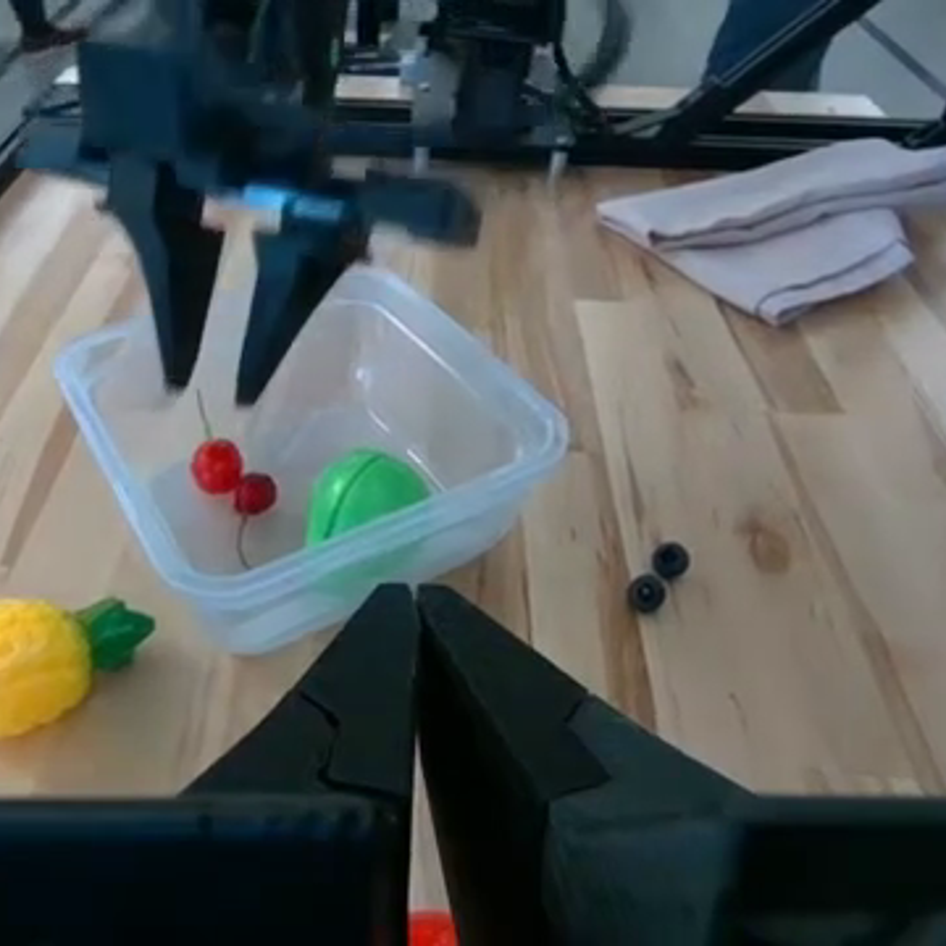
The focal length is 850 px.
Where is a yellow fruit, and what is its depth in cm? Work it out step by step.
Position in the image: (9, 658)
Endpoints: (36, 600), (36, 726)
Apparent span = 726 − 600 = 126 px
Physical span ≈ 4.4 cm
Depth = focal length × physical span / apparent span = 850 × 4.4 / 126 = 29.7 cm
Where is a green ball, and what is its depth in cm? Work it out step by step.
Position in the image: (371, 484)
Endpoints: (309, 508), (411, 466)
Apparent span = √((411 − 309)² + (508 − 466)²) = 110 px
Physical span ≈ 4.6 cm
Depth = focal length × physical span / apparent span = 850 × 4.6 / 110 = 35.5 cm
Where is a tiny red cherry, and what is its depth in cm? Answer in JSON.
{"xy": [219, 463], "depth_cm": 39.1}
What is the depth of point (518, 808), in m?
0.063
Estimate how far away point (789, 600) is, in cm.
35.6
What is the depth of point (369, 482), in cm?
34.0
